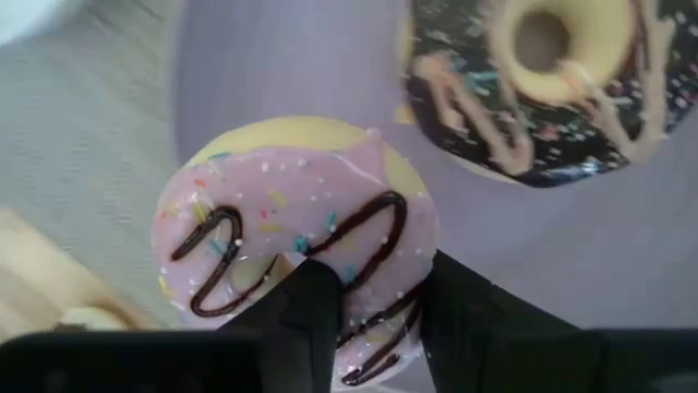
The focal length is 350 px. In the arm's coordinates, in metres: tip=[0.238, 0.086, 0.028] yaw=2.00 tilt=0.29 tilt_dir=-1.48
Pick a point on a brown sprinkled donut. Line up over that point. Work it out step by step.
Brown sprinkled donut: at (545, 76)
Where the gripper would land: (384, 257)
Error right in the image: about 0.039 m
Error up in the image: about 0.052 m
Image right, in the arm's axes = (cos(yaw), sin(yaw)) = (cos(2.00), sin(2.00)) = (-0.416, 0.909)
Image up, in the arm's axes = (-sin(yaw), cos(yaw)) = (-0.909, -0.416)
Move = error right * image right + error up * image up = 0.039 * (-0.416, 0.909) + 0.052 * (-0.909, -0.416) = (-0.063, 0.014) m
Goal = tip + move = (0.238, 0.086) + (-0.063, 0.014) = (0.175, 0.100) m
Length of the move = sqrt((-0.063)^2 + 0.014^2) = 0.065 m
Lined up already (within 0.02 m)? 0.065 >= 0.02, so no
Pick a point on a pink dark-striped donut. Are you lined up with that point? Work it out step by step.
Pink dark-striped donut: at (296, 234)
Where the gripper would land: (384, 257)
Error right in the image: about -0.015 m
Error up in the image: about 0.018 m
Image right, in the arm's axes = (cos(yaw), sin(yaw)) = (cos(2.00), sin(2.00)) = (-0.416, 0.909)
Image up, in the arm's axes = (-sin(yaw), cos(yaw)) = (-0.909, -0.416)
Move = error right * image right + error up * image up = -0.015 * (-0.416, 0.909) + 0.018 * (-0.909, -0.416) = (-0.010, -0.021) m
Goal = tip + move = (0.238, 0.086) + (-0.010, -0.021) = (0.228, 0.065) m
Length of the move = sqrt((-0.010)^2 + (-0.021)^2) = 0.023 m
Lined up (within 0.02 m)? 0.023 >= 0.02, so no
